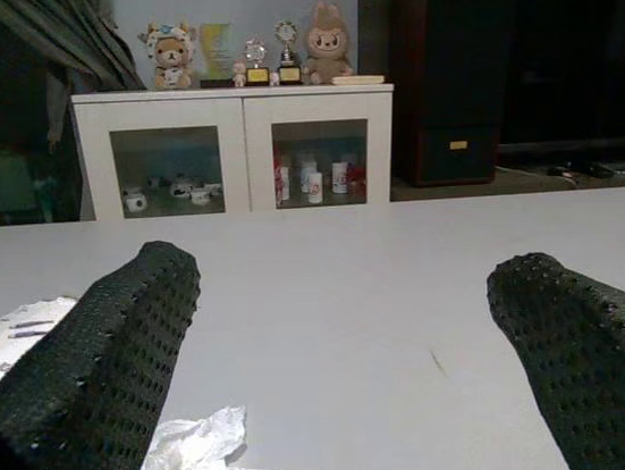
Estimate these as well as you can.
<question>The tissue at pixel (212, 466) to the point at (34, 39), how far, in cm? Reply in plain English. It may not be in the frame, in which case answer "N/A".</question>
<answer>A straight line from the tissue at pixel (212, 466) to the point at (34, 39) would be 134.0 centimetres long.</answer>
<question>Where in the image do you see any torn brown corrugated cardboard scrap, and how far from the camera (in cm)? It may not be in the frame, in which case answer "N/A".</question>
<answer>N/A</answer>
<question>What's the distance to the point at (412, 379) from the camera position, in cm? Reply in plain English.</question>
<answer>The distance between the camera and the point at (412, 379) comes out to 31.2 centimetres.</answer>
